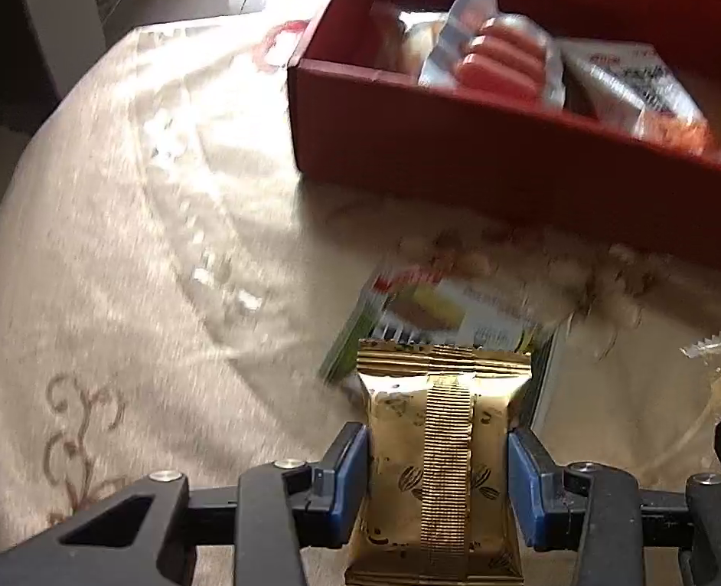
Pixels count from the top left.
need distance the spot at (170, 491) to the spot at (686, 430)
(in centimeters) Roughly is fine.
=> About 21 centimeters, straight-line.
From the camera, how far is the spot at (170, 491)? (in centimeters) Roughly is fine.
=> 9 centimeters, roughly.
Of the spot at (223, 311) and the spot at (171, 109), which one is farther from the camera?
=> That would be the spot at (171, 109).
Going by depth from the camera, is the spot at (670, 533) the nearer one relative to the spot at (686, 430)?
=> Yes
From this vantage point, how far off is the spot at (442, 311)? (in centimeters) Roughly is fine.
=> I'd estimate 22 centimeters.
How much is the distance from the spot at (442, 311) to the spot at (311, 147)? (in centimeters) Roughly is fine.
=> I'd say 9 centimeters.
